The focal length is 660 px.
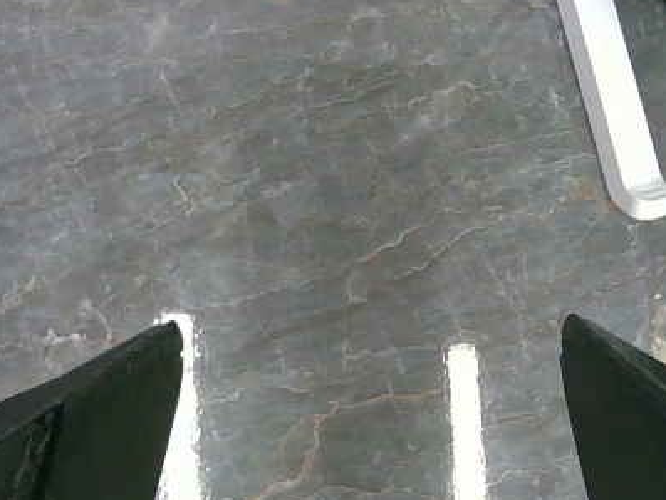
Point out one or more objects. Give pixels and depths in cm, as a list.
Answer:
- worktop (168,103): 40.3 cm

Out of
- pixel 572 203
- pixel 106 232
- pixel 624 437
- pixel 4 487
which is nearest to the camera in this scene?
pixel 4 487

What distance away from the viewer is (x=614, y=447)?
0.371 feet

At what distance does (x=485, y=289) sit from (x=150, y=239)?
208 millimetres

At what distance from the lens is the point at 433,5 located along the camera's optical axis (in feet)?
1.403

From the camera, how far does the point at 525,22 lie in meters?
0.434

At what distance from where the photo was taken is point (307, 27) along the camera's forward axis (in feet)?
1.368

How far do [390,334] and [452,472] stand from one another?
9.4 cm

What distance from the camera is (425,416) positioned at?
1.327ft

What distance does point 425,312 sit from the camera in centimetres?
41.0

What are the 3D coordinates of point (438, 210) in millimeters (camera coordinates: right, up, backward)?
(68, 25, -416)

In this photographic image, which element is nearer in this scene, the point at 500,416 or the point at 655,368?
the point at 655,368

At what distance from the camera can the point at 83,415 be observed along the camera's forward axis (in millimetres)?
102

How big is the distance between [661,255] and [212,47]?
12.75 inches

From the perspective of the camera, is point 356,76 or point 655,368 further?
point 356,76

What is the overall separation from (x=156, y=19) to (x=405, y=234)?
0.200 meters

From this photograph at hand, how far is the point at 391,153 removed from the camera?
16.38 inches

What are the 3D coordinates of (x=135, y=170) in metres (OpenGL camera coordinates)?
(-0.117, 0.047, -0.398)
